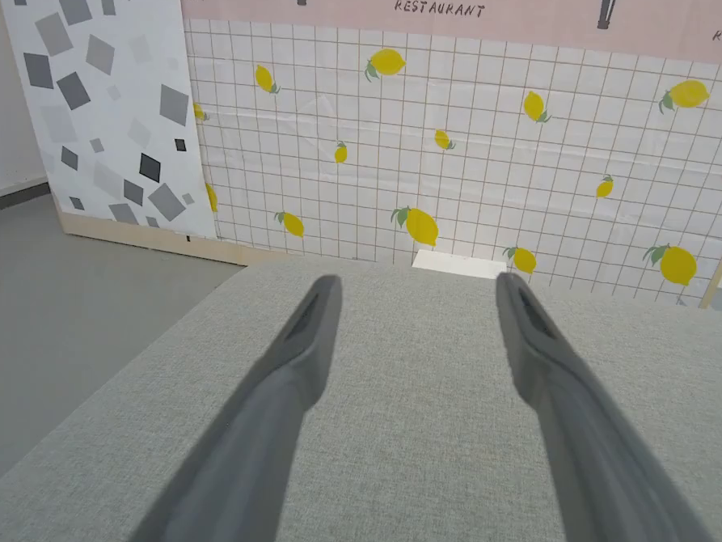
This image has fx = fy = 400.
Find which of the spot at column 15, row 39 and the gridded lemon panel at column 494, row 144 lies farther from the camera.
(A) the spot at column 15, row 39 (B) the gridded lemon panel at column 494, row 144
A
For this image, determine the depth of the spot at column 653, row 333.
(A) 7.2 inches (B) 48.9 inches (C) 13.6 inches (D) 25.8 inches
C
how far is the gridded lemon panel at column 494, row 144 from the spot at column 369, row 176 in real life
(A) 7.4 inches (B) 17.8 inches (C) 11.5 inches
C
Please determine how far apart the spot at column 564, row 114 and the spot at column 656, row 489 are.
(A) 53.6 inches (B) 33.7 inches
B
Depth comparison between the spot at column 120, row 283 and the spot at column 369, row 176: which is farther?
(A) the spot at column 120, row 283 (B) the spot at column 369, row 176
A
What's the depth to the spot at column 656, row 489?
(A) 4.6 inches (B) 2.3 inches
B
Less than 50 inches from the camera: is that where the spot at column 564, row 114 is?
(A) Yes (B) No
A
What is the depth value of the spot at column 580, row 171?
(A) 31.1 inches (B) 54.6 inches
A
